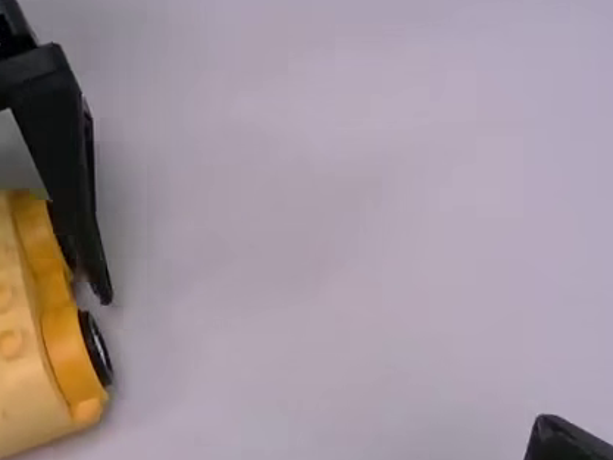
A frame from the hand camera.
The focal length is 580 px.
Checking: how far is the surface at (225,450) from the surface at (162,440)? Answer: 0.9 inches
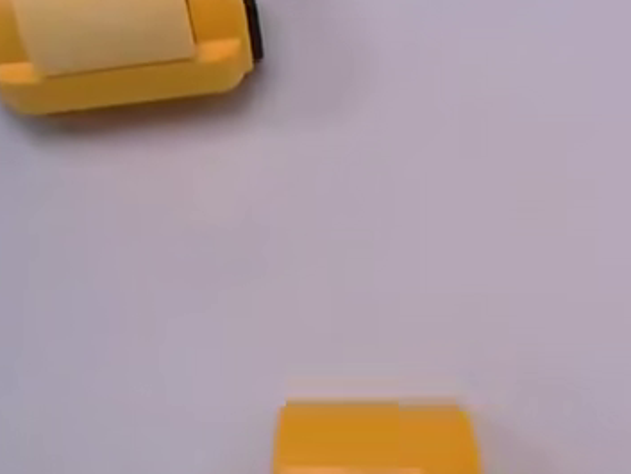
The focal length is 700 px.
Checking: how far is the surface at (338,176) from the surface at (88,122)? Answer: 2.4 inches
